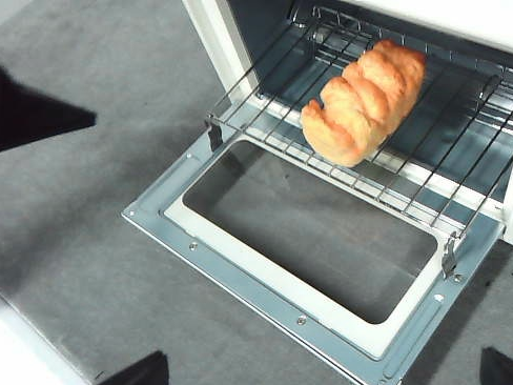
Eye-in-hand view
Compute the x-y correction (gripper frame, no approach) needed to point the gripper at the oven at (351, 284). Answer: 2.4 cm to the right, then 10.4 cm down
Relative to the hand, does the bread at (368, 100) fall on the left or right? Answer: right
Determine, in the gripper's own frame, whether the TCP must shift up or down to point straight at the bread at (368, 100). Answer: up
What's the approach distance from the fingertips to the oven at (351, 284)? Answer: approx. 26.9 cm
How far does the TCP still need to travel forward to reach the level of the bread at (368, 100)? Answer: approx. 25.3 cm
